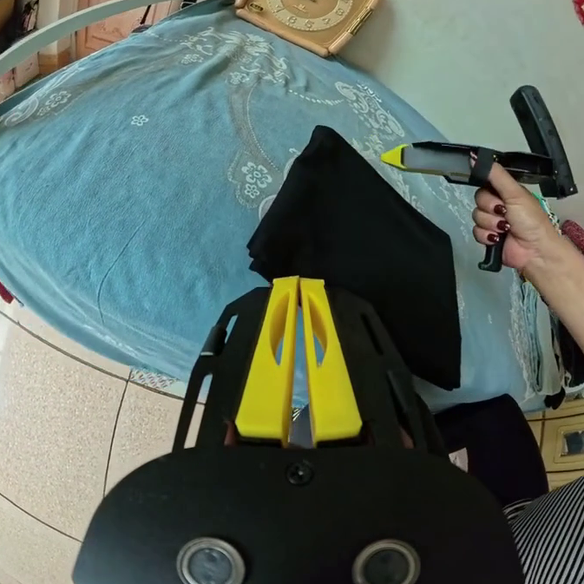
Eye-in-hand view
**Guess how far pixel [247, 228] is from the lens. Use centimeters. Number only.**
36.3

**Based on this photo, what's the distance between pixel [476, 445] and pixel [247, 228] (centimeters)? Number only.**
96.7

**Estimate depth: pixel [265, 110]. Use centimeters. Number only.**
48.5

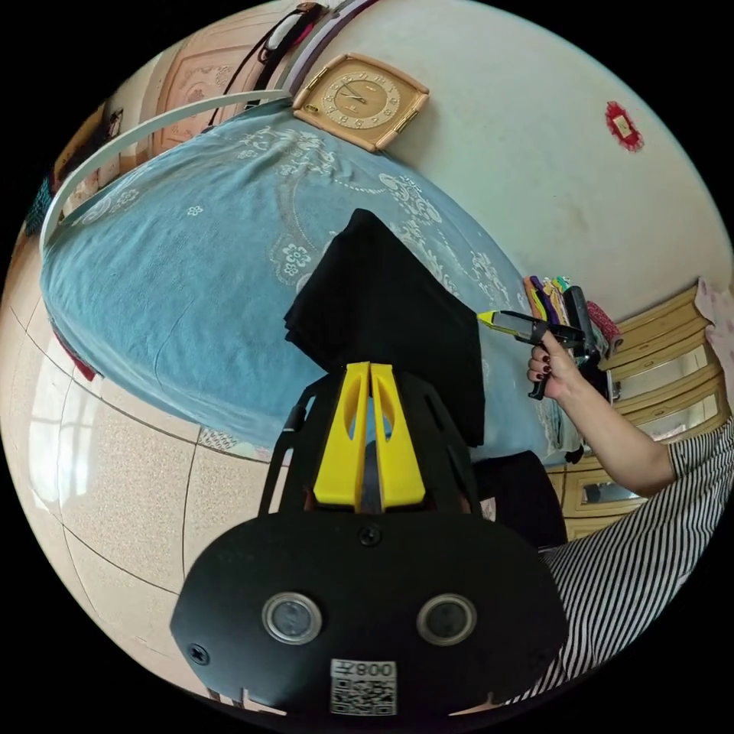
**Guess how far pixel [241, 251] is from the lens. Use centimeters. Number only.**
31.0

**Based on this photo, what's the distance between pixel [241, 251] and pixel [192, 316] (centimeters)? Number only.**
15.3

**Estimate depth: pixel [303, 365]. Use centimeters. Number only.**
32.8

